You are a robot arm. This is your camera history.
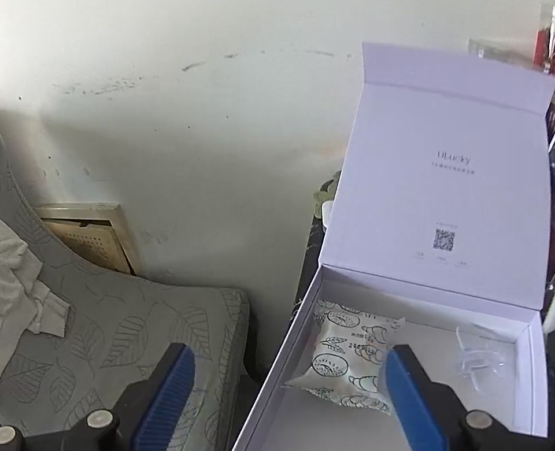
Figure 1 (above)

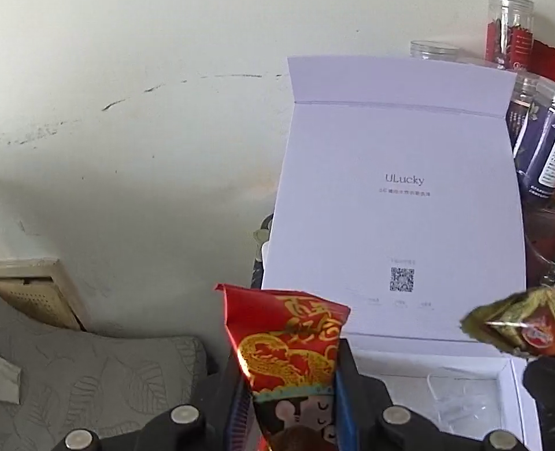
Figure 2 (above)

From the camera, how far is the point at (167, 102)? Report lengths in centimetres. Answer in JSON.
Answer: {"answer_cm": 44.8}
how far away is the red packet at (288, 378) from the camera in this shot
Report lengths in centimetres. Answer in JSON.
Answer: {"answer_cm": 9.3}
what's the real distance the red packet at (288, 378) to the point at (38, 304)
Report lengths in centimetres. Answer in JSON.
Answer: {"answer_cm": 82.8}
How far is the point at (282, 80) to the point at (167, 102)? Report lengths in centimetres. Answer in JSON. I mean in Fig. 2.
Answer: {"answer_cm": 15.6}
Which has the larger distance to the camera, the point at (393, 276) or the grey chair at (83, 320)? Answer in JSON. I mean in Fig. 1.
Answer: {"answer": "grey chair at (83, 320)"}
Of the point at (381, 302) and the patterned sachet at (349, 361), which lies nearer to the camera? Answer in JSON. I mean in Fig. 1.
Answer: {"answer": "patterned sachet at (349, 361)"}
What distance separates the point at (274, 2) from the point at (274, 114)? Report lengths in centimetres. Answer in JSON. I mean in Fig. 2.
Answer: {"answer_cm": 14.9}
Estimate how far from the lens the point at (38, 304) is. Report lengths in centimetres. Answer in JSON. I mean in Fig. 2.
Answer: {"answer_cm": 68.2}
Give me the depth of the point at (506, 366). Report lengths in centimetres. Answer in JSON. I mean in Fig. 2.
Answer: {"answer_cm": 24.1}
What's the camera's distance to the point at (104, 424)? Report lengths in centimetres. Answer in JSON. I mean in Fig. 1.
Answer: {"answer_cm": 6.6}
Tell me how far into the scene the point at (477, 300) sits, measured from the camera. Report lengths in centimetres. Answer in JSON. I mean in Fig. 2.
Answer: {"answer_cm": 24.6}
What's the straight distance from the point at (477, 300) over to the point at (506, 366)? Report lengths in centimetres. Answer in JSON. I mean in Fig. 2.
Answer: {"answer_cm": 7.1}
